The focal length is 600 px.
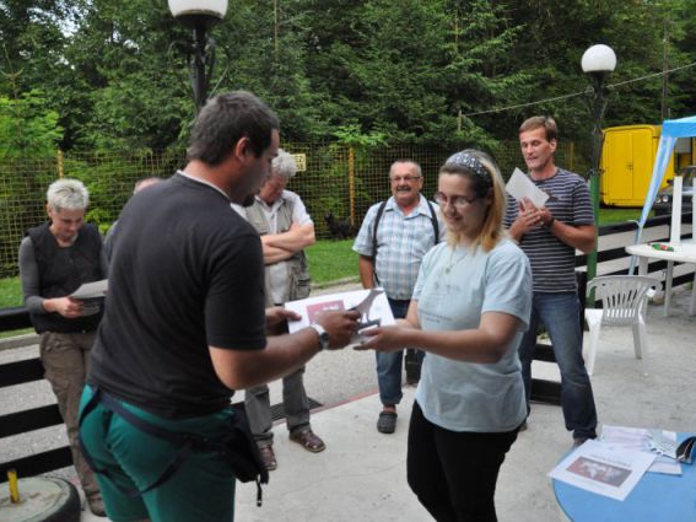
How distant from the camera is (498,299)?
6.76 feet

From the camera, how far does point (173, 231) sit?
5.16 feet

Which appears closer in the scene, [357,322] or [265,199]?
[357,322]

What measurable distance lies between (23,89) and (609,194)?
66.1 ft

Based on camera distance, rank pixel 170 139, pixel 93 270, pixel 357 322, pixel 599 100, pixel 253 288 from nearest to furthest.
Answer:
1. pixel 253 288
2. pixel 357 322
3. pixel 93 270
4. pixel 599 100
5. pixel 170 139

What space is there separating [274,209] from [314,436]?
161 cm

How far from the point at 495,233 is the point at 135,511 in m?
1.58

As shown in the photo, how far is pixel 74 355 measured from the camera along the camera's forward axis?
130 inches

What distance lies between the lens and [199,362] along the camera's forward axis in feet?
5.47

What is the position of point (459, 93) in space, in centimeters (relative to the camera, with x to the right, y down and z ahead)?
(339, -506, 1799)

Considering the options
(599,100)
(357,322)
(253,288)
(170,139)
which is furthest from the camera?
(170,139)

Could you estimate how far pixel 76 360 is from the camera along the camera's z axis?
3.31 m

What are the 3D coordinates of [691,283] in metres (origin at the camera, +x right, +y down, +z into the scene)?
(5.48, 0.35, 9.40)

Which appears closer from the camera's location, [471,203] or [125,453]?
[125,453]

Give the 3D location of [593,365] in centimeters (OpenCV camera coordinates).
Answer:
(234, 99, 564)

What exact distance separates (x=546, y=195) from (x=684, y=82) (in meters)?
33.7

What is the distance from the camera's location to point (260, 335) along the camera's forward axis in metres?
1.62

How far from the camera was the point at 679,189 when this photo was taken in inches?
300

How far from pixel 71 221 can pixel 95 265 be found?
0.92 ft

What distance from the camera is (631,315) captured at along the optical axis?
233 inches

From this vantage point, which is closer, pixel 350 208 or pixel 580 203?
pixel 580 203

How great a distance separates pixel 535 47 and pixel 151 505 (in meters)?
22.5

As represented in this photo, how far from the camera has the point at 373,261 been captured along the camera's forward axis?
14.7 ft
